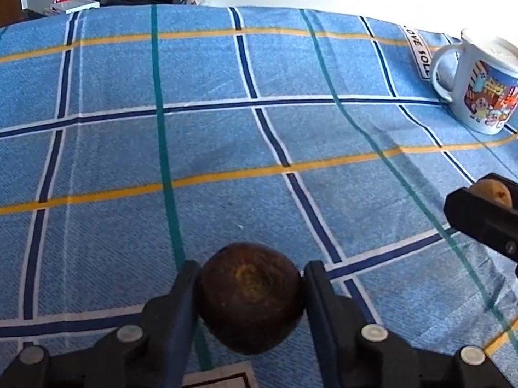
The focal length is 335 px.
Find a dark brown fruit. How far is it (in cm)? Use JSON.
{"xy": [250, 297], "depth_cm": 10.1}
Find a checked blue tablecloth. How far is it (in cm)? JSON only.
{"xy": [98, 151], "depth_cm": 20.9}
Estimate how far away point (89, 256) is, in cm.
15.1
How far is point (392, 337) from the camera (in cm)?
7.4
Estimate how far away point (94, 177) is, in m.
0.19
